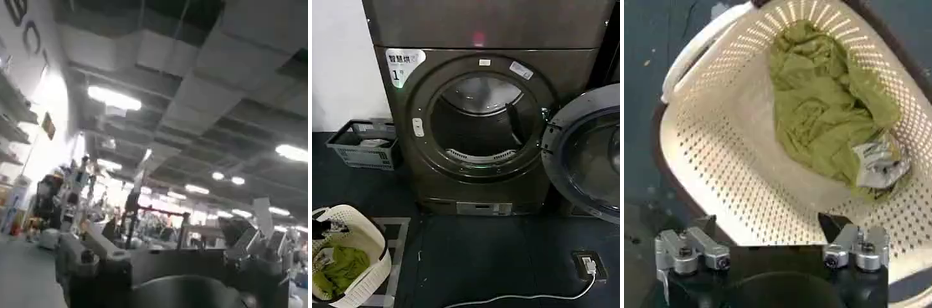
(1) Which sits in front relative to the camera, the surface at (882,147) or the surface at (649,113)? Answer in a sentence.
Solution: I'd say the surface at (882,147).
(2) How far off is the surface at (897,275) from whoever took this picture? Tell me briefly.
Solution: About 40.0 cm.
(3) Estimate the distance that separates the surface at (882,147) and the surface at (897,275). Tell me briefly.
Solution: About 20.1 cm.
